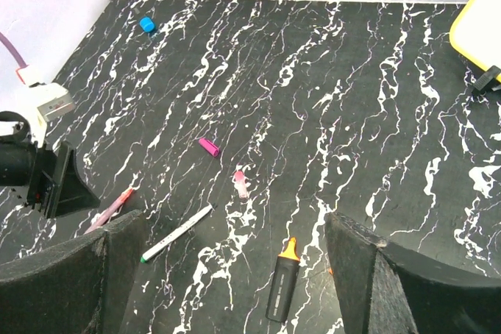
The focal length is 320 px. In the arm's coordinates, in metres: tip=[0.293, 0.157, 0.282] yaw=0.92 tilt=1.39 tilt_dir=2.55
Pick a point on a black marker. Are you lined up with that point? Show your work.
Black marker: pixel (288, 260)
Going straight down, the gripper lands at: (316, 299)
Offset right in the picture ≈ -0.027 m
Offset up in the picture ≈ 0.044 m
Picture right, in the arm's axes = (cos(yaw), sin(yaw)) = (cos(0.92), sin(0.92)) = (0.606, 0.796)
Picture up, in the arm's axes = (-sin(yaw), cos(yaw)) = (-0.796, 0.606)
Move = offset right × picture right + offset up × picture up = -0.027 × (0.606, 0.796) + 0.044 × (-0.796, 0.606) = (-0.051, 0.005) m
Target = tip + move = (0.293, 0.157) + (-0.051, 0.005) = (0.242, 0.162) m
Length of the move = √((-0.051)² + 0.005²) = 0.051 m
Lined up (within 0.02 m)? 0.051 ≥ 0.02, so no
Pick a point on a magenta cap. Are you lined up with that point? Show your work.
Magenta cap: pixel (207, 145)
Going straight down, the gripper lands at: (316, 299)
Offset right in the picture ≈ -0.141 m
Offset up in the picture ≈ 0.238 m
Picture right, in the arm's axes = (cos(yaw), sin(yaw)) = (cos(0.92), sin(0.92)) = (0.606, 0.796)
Picture up, in the arm's axes = (-sin(yaw), cos(yaw)) = (-0.796, 0.606)
Move = offset right × picture right + offset up × picture up = -0.141 × (0.606, 0.796) + 0.238 × (-0.796, 0.606) = (-0.275, 0.032) m
Target = tip + move = (0.293, 0.157) + (-0.275, 0.032) = (0.018, 0.189) m
Length of the move = √((-0.275)² + 0.032²) = 0.277 m
Lined up (within 0.02 m)? 0.277 ≥ 0.02, so no
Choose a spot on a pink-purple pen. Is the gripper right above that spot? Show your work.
Pink-purple pen: pixel (112, 209)
Going straight down, the gripper lands at: (316, 299)
Offset right in the picture ≈ -0.311 m
Offset up in the picture ≈ 0.157 m
Picture right, in the arm's axes = (cos(yaw), sin(yaw)) = (cos(0.92), sin(0.92)) = (0.606, 0.796)
Picture up, in the arm's axes = (-sin(yaw), cos(yaw)) = (-0.796, 0.606)
Move = offset right × picture right + offset up × picture up = -0.311 × (0.606, 0.796) + 0.157 × (-0.796, 0.606) = (-0.313, -0.152) m
Target = tip + move = (0.293, 0.157) + (-0.313, -0.152) = (-0.020, 0.005) m
Length of the move = √((-0.313)² + (-0.152)²) = 0.348 m
Lined up (within 0.02 m)? 0.348 ≥ 0.02, so no
